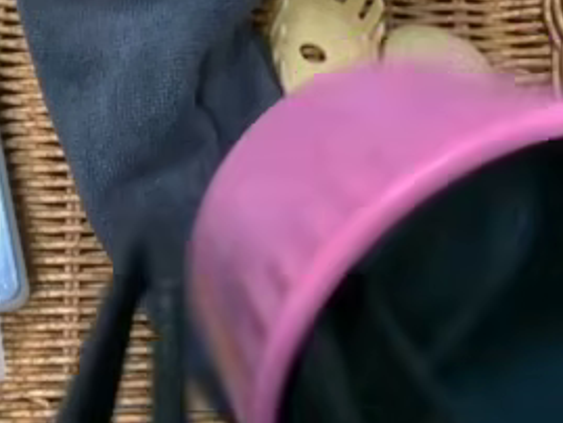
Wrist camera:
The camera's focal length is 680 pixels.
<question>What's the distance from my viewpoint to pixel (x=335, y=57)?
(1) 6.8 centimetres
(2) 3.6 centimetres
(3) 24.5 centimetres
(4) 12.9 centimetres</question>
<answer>(3)</answer>
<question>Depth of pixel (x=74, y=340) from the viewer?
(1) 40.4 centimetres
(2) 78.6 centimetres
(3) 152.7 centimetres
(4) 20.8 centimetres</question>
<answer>(4)</answer>
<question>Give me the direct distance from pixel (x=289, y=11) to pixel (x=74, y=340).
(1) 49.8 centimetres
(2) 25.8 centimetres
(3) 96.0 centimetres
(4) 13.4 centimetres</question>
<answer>(4)</answer>
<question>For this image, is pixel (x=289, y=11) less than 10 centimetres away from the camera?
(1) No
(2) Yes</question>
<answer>(1)</answer>
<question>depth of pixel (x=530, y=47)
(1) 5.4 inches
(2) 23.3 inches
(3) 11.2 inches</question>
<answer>(3)</answer>
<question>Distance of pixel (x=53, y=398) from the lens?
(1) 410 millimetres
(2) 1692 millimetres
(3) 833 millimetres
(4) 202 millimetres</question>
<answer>(4)</answer>
